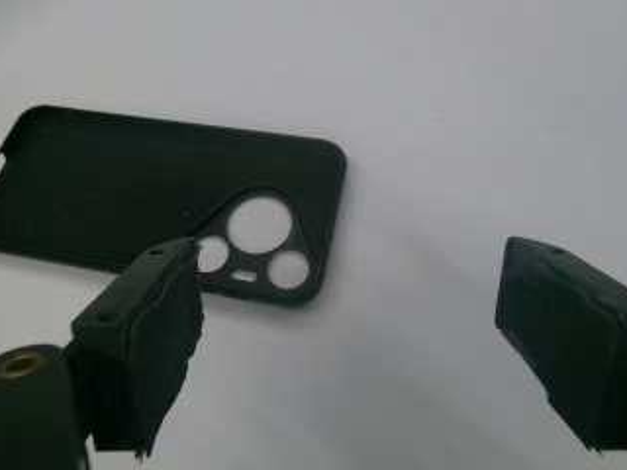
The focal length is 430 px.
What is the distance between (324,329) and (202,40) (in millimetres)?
176

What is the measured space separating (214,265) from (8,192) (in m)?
0.109

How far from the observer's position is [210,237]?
186 millimetres

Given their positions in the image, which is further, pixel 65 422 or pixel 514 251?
pixel 514 251

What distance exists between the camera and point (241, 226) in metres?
0.189

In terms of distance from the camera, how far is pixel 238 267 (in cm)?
17.9

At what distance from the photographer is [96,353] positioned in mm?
64

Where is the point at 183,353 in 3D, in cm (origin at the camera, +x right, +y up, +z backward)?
(-2.6, -2.4, -8.5)

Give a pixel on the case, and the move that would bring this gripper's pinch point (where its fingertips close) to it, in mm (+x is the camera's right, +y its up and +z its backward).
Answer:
(151, 196), offset (-82, 24, -83)

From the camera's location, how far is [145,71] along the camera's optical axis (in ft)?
0.756

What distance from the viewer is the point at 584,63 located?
0.217 metres

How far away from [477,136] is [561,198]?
0.047 m

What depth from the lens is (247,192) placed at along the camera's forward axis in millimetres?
195

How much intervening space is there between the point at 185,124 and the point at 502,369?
0.579ft

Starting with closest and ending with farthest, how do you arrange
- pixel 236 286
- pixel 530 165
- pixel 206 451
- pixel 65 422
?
pixel 65 422
pixel 206 451
pixel 236 286
pixel 530 165

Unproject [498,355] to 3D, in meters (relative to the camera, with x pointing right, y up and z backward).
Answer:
(0.070, -0.046, -0.161)

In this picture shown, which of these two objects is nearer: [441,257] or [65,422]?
[65,422]

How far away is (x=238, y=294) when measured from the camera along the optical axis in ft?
0.569
